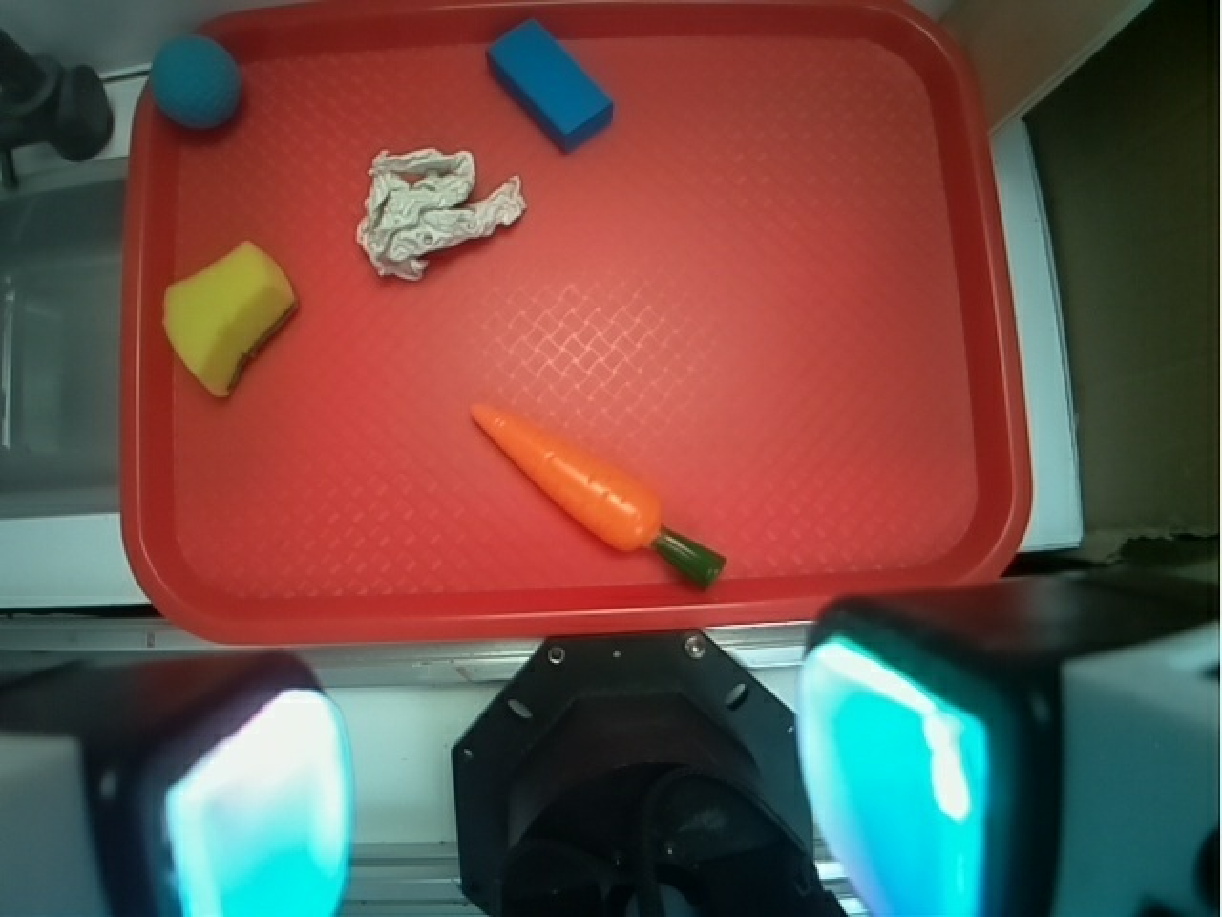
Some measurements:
Q1. To widen the gap between the toy carrot located at column 583, row 488 and the yellow sponge wedge located at column 226, row 316 by nudging only the yellow sponge wedge located at column 226, row 316, which side of the yellow sponge wedge located at column 226, row 316 do you touch, left or right, in the camera's view?
[A] right
[B] left
A1. A

Q2. To centre the yellow sponge wedge located at column 226, row 316 in the shot, which way should the camera pan, left or right?
[A] left
[B] right
A2. A

Q3. If you packed items into a bag while scanning the picture left to right, would the flat blue block located at column 550, row 81 go in after the blue ball located at column 197, row 81?
[A] yes
[B] no
A3. A

Q4. Cropping away the half of the image without the blue ball located at column 197, row 81, which half would be kept, right or left?
[A] right
[B] left
A4. B

